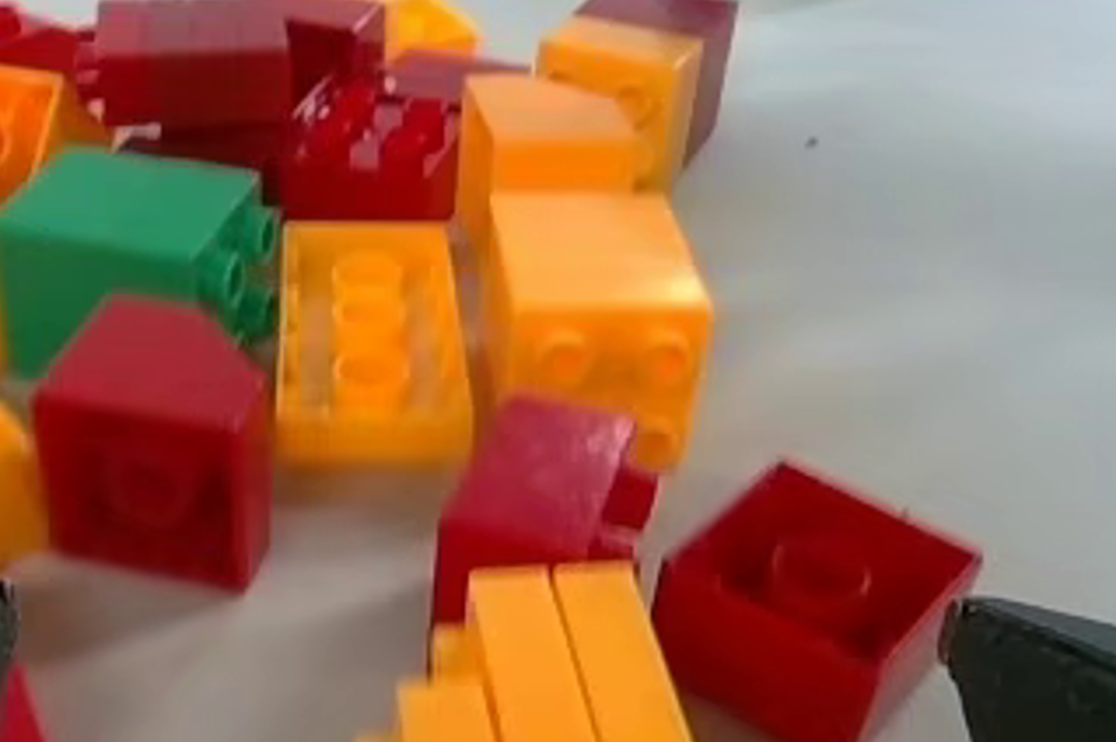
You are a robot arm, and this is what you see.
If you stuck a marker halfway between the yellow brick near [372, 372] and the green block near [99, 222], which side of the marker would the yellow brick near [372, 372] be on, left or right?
Right.
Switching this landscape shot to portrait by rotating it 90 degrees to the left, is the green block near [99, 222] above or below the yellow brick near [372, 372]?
Below.
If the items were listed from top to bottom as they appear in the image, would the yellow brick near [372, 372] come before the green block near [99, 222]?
No.
